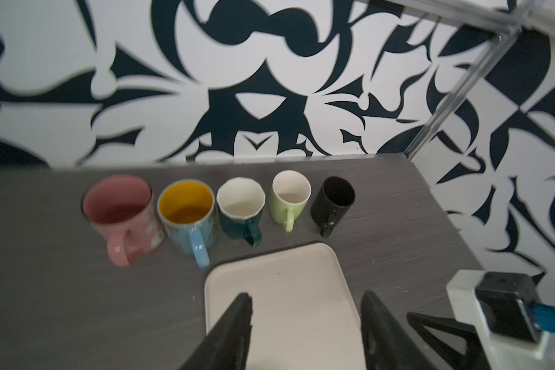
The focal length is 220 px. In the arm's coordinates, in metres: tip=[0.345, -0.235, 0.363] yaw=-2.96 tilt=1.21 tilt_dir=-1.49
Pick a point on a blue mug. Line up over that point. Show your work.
Blue mug: pixel (185, 205)
Spot straight below the gripper: (244, 367)
Offset right in the image ~ -0.151 m
Offset up in the image ~ 0.218 m
Image right, in the arm's axes = (cos(yaw), sin(yaw)) = (cos(-2.96), sin(-2.96)) = (-0.984, -0.181)
Image up, in the arm's axes = (-sin(yaw), cos(yaw)) = (0.181, -0.984)
Move = offset right * image right + offset up * image up = -0.151 * (-0.984, -0.181) + 0.218 * (0.181, -0.984) = (0.188, -0.187) m
Goal = tip + move = (0.345, -0.235) + (0.188, -0.187) = (0.533, -0.422) m
Length of the move = sqrt(0.188**2 + (-0.187)**2) = 0.265 m
Lined up already (within 0.02 m)? 0.265 >= 0.02, so no
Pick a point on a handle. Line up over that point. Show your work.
Handle: pixel (196, 239)
Spot straight below the gripper: (244, 367)
Offset right in the image ~ -0.106 m
Offset up in the image ~ 0.142 m
Image right, in the arm's axes = (cos(yaw), sin(yaw)) = (cos(-2.96), sin(-2.96)) = (-0.984, -0.181)
Image up, in the arm's axes = (-sin(yaw), cos(yaw)) = (0.181, -0.984)
Move = offset right * image right + offset up * image up = -0.106 * (-0.984, -0.181) + 0.142 * (0.181, -0.984) = (0.130, -0.121) m
Goal = tip + move = (0.345, -0.235) + (0.130, -0.121) = (0.475, -0.356) m
Length of the move = sqrt(0.130**2 + (-0.121)**2) = 0.178 m
Lined up already (within 0.02 m)? 0.178 >= 0.02, so no
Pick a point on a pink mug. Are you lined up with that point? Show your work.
Pink mug: pixel (117, 203)
Spot straight below the gripper: (244, 367)
Offset right in the image ~ -0.250 m
Offset up in the image ~ 0.196 m
Image right, in the arm's axes = (cos(yaw), sin(yaw)) = (cos(-2.96), sin(-2.96)) = (-0.984, -0.181)
Image up, in the arm's axes = (-sin(yaw), cos(yaw)) = (0.181, -0.984)
Move = offset right * image right + offset up * image up = -0.250 * (-0.984, -0.181) + 0.196 * (0.181, -0.984) = (0.281, -0.148) m
Goal = tip + move = (0.345, -0.235) + (0.281, -0.148) = (0.626, -0.383) m
Length of the move = sqrt(0.281**2 + (-0.148)**2) = 0.318 m
Lined up (within 0.02 m)? 0.318 >= 0.02, so no
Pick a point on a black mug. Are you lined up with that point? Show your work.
Black mug: pixel (335, 186)
Spot straight below the gripper: (244, 367)
Offset right in the image ~ 0.159 m
Offset up in the image ~ 0.320 m
Image right, in the arm's axes = (cos(yaw), sin(yaw)) = (cos(-2.96), sin(-2.96)) = (-0.984, -0.181)
Image up, in the arm's axes = (-sin(yaw), cos(yaw)) = (0.181, -0.984)
Move = offset right * image right + offset up * image up = 0.159 * (-0.984, -0.181) + 0.320 * (0.181, -0.984) = (-0.099, -0.344) m
Goal = tip + move = (0.345, -0.235) + (-0.099, -0.344) = (0.246, -0.579) m
Length of the move = sqrt((-0.099)**2 + (-0.344)**2) = 0.358 m
Lined up (within 0.02 m)? 0.358 >= 0.02, so no
